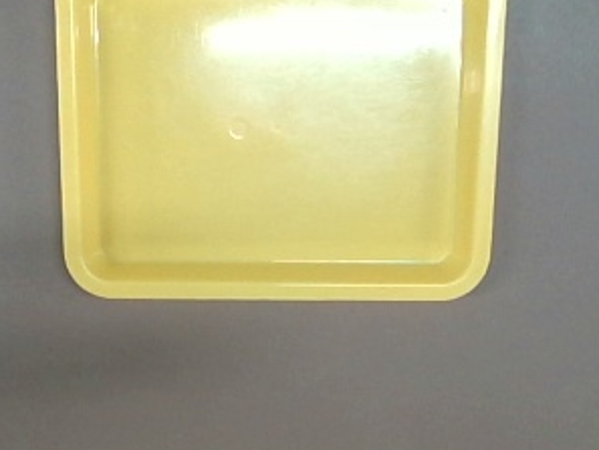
**What is the depth value of point (400, 103)?
A) 1900 millimetres B) 625 millimetres C) 1312 millimetres D) 905 millimetres**
B)

**the depth at point (549, 174)?
A) 1357 millimetres B) 639 millimetres**
B)

**What's the range from the camera to point (63, 144)?
A) 379 millimetres B) 595 millimetres**
B)

**What's the distance from my viewpoint to point (142, 327)?
A) 307 millimetres B) 639 millimetres**
B)

**Tell me how far into the scene point (295, 164) sits, measured from the camera.
A) 628 millimetres B) 318 millimetres**
A)

**What is the Euclidean distance between point (549, 174) and point (142, 327)?
A) 563 millimetres B) 350 millimetres C) 218 millimetres**
B)

**What's the depth to point (470, 329)?
A) 323 millimetres B) 654 millimetres**
B)

